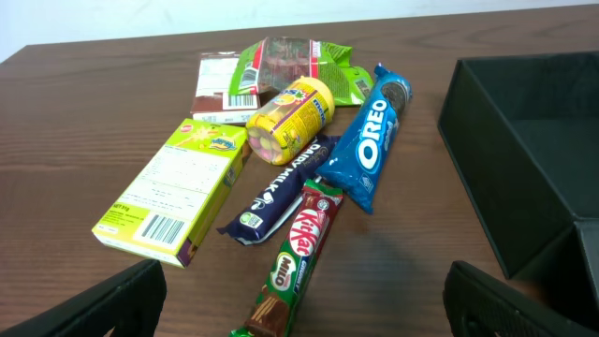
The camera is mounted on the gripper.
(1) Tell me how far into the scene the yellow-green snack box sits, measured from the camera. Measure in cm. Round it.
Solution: 24 cm
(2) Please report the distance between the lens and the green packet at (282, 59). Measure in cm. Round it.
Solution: 39 cm
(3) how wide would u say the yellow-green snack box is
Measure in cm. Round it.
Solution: 8 cm
